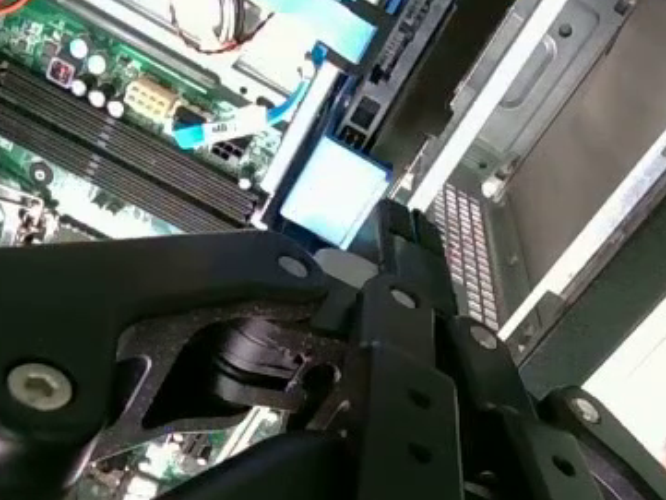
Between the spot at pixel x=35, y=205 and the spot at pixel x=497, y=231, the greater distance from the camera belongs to the spot at pixel x=35, y=205.
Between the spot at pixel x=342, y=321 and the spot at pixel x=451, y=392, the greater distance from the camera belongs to the spot at pixel x=342, y=321.
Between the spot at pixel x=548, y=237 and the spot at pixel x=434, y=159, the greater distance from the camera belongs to the spot at pixel x=548, y=237.
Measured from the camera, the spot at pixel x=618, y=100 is 27.2cm away.
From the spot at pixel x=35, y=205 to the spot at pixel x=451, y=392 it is 31.8cm.
